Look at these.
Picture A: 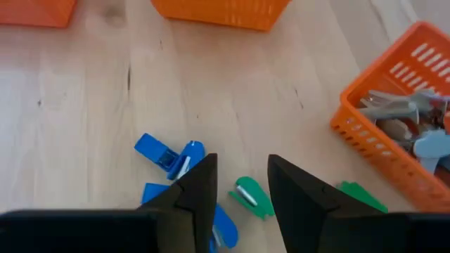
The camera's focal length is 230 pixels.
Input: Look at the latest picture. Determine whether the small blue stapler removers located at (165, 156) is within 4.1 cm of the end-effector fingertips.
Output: Nope
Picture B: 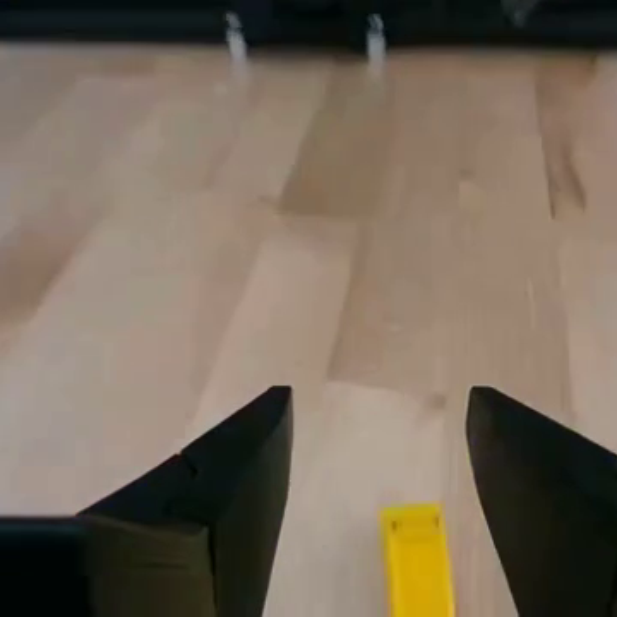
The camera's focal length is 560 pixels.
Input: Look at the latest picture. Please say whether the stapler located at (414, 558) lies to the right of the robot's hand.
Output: Yep
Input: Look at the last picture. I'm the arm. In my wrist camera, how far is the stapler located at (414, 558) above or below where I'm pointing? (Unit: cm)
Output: 6.2 cm down
